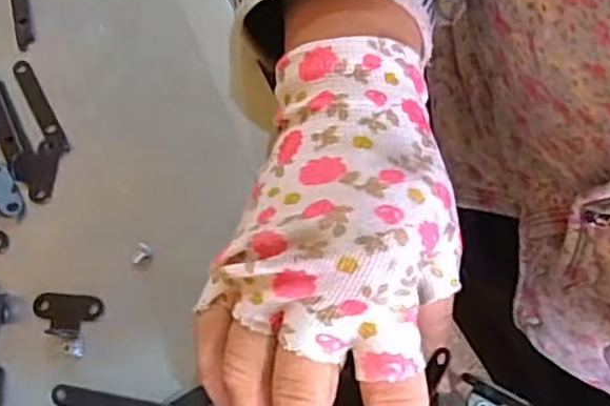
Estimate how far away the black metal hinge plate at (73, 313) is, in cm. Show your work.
Opposite edges: (32, 308), (104, 313)
True span ≈ 2.9 cm
Span in pixels = √((104 - 32)² + (313 - 308)²) = 72 px
Focal length ≈ 660 px
Distance = focal length · true span / span in pixels = 660 · 2.9 / 72 = 26.6 cm
